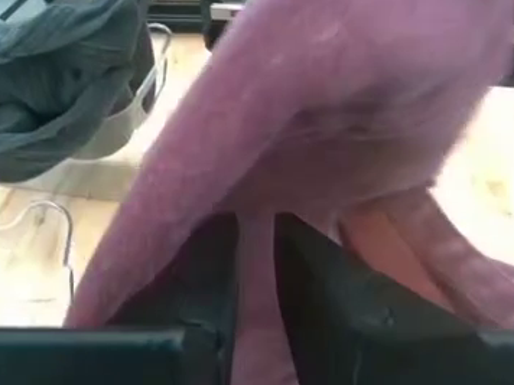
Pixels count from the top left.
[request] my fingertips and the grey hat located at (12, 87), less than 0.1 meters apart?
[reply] No.
